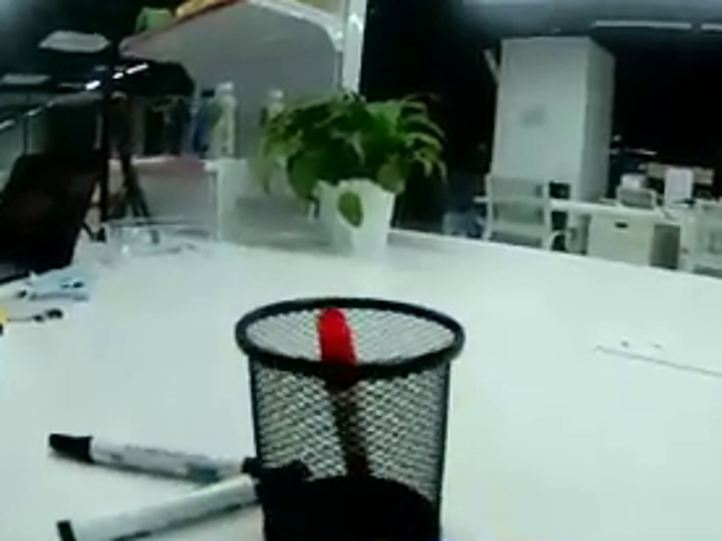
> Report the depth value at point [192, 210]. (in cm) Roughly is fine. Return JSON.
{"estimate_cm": 117}
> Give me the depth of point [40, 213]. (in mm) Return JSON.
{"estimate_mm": 861}
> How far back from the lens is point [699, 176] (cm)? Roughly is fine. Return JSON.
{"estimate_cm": 483}
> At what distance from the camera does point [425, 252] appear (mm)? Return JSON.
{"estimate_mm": 1072}
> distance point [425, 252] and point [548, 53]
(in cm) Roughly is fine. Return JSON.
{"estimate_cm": 500}
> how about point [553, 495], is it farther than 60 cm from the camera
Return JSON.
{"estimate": false}
